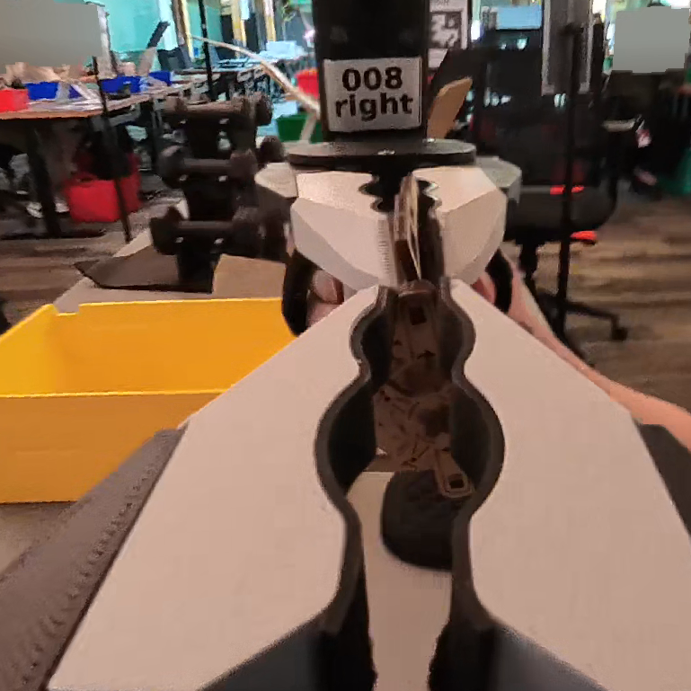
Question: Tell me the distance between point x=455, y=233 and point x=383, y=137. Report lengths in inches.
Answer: 5.6

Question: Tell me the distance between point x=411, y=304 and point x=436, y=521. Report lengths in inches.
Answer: 15.5

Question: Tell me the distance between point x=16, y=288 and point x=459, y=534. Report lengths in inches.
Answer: 152.6

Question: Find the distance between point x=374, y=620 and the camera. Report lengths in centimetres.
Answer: 45.7

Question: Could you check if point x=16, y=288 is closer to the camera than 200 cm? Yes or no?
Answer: no

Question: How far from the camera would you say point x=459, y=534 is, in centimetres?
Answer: 7.9

